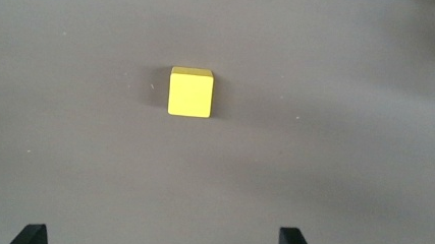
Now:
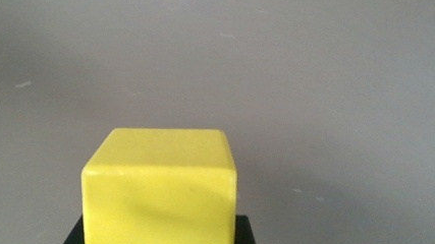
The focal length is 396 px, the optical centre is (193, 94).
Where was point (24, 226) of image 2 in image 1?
[13, 153]
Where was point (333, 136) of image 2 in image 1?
[201, 29]
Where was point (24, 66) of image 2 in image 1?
out of view
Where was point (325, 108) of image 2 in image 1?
[189, 11]
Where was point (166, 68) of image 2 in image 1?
[75, 13]
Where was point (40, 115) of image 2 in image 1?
out of view
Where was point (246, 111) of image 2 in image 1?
[138, 28]
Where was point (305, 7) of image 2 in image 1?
out of view
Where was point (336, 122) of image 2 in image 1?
[200, 18]
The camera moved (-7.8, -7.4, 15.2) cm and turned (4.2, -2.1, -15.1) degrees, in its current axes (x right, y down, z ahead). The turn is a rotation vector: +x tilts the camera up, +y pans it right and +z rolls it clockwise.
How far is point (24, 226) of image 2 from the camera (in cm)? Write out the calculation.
Same point in image 1: (13, 153)
Lens distortion: small
Without the rotation = (13, 153) rotated by (-4.2, 2.1, 15.1) degrees = (16, 134)
Disparity in y = 134 - 226 = -92 px
Pixels from centre = 134 - 94 = 40 px
Depth = (focal length * move down - pixels from centre * move ahead) / disparity = (396 * (-7.4) - 40 * 15.2) / (-92) = (-2930.4 - 608) / (-92) = -3538.4 / (-92) = 38.5 cm
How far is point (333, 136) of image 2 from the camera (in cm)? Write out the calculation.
Same point in image 1: (201, 29)
Lens distortion: small
Without the rotation = (201, 29) rotated by (-4.2, 2.1, 15.1) degrees = (228, 64)
Disparity in x = 228 - 333 = -105 px
Pixels from centre = 228 - 193 = 35 px
Depth = (focal length * move right - pixels from centre * move ahead) / disparity = (396 * (-7.8) - 35 * 15.2) / (-105) = (-3088.8 - 532) / (-105) = -3620.8 / (-105) = 34.5 cm
